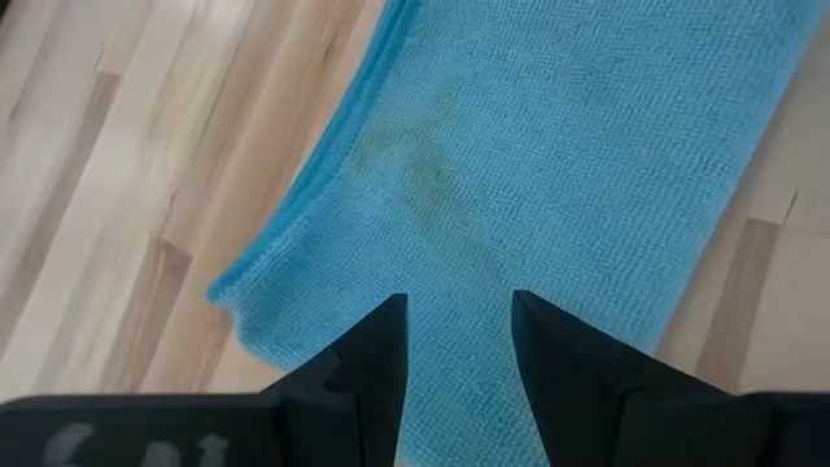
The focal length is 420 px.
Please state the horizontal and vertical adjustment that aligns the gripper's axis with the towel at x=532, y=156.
It's 3.1 centimeters to the right and 3.1 centimeters up in the gripper's frame.
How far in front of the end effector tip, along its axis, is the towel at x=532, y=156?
5.7 centimeters along the approach axis.
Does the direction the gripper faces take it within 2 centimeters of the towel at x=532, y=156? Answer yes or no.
no
